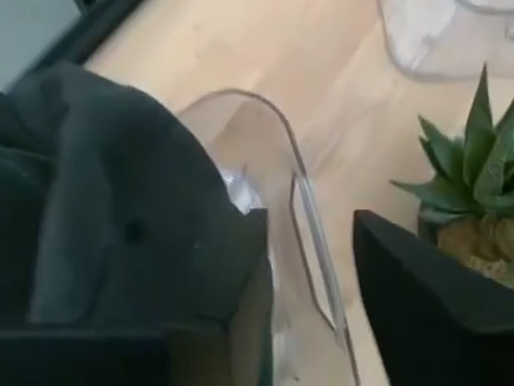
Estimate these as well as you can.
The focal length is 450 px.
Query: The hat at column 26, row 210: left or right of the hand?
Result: That's left.
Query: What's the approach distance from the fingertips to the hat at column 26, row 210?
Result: It's 36 millimetres.
